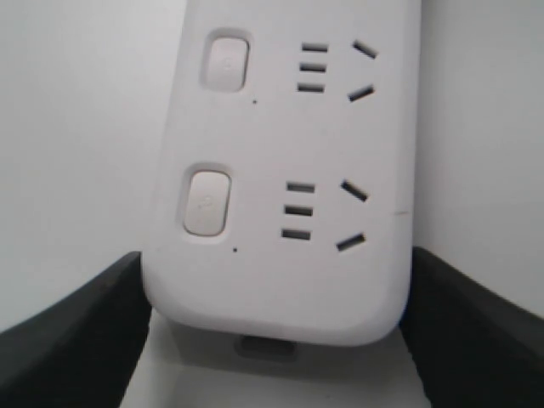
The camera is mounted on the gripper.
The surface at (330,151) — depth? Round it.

around 11 cm

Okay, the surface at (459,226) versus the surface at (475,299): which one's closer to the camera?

the surface at (475,299)

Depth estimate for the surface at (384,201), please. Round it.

around 11 cm

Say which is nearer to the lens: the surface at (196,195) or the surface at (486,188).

the surface at (196,195)

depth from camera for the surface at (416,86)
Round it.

around 12 cm

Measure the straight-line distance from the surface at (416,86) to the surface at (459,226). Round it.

around 5 cm

